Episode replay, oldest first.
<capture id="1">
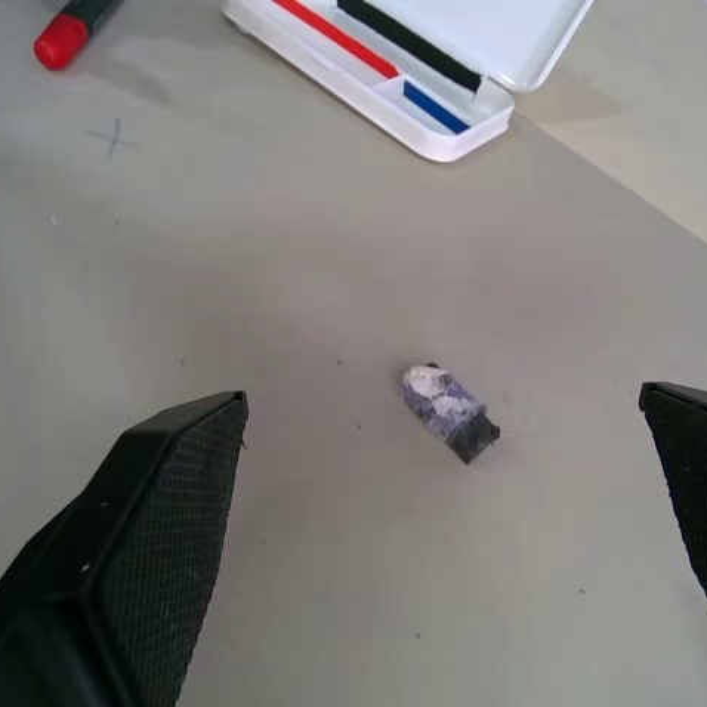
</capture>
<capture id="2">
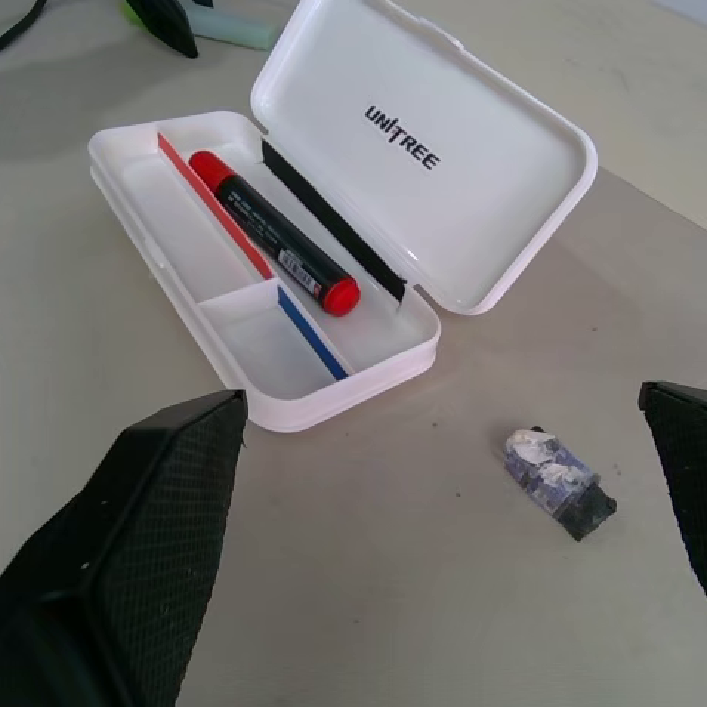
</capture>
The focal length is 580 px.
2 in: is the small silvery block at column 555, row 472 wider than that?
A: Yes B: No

B: No

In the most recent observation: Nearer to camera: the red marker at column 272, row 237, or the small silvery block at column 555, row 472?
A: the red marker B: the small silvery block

B: the small silvery block

